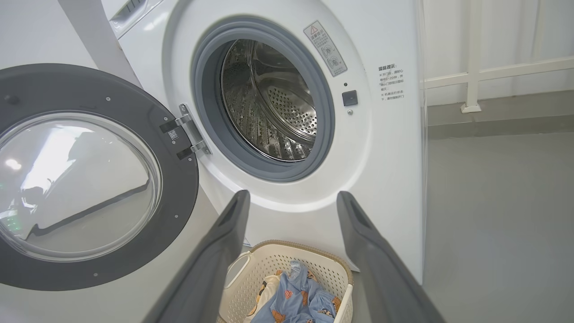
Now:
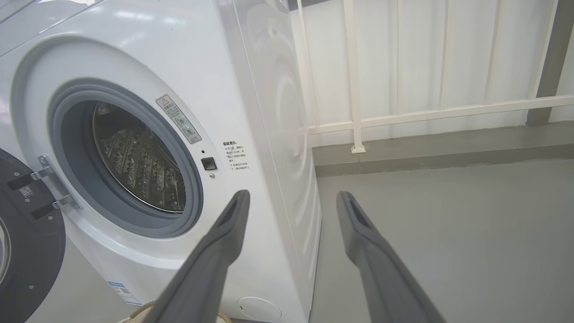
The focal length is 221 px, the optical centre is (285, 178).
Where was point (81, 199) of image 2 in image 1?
[212, 145]
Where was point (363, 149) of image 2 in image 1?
[478, 107]
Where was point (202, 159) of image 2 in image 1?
[343, 94]
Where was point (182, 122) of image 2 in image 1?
[328, 51]
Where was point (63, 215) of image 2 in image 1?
[197, 158]
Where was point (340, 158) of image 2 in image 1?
[449, 118]
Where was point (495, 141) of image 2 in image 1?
out of view
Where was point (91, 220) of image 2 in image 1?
[217, 165]
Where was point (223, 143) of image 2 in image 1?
[379, 68]
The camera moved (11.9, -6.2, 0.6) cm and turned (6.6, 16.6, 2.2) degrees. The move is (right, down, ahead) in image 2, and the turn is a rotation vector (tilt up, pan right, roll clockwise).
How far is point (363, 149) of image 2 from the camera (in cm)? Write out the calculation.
In image 1: (478, 107)
Lens distortion: too large to triangulate
Depth: about 118.3 cm
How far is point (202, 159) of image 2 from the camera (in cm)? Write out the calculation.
In image 1: (343, 94)
Lens distortion: small
Without the rotation = (343, 94) rotated by (-6.6, -16.6, -2.2) degrees = (274, 123)
Parallax in x = 274 - 202 = 72 px
Pixels from centre = 274 - 285 = -11 px
Depth = (focal length * move right - pixels from centre * move ahead) / parallax = (221 * 11.9 - (-11) * 0.6) / 72 = (2629.9 - (-6.6)) / 72 = 2636.5 / 72 = 36.6 cm
